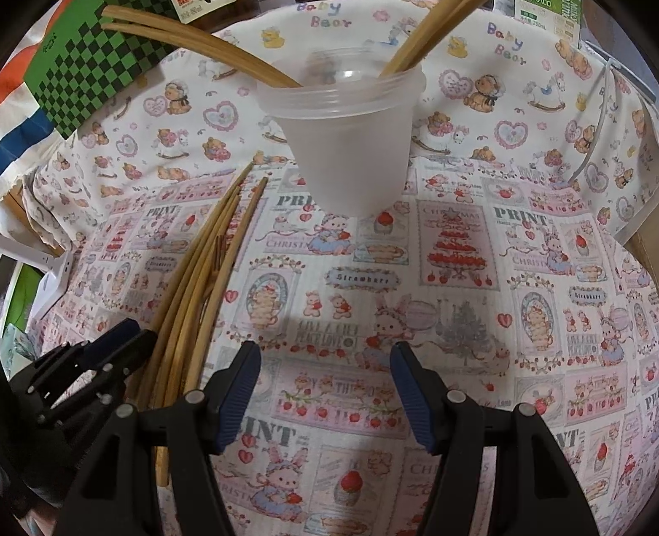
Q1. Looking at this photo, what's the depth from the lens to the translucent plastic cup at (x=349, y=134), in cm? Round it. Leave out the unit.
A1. 11

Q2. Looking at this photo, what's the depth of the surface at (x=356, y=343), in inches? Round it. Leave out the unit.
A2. 5

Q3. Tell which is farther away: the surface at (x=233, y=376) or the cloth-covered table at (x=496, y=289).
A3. cloth-covered table at (x=496, y=289)

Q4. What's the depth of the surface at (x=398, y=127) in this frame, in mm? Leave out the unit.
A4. 119

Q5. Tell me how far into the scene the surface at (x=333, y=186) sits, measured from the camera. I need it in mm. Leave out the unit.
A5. 160

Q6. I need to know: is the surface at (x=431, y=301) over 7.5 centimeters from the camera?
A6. yep

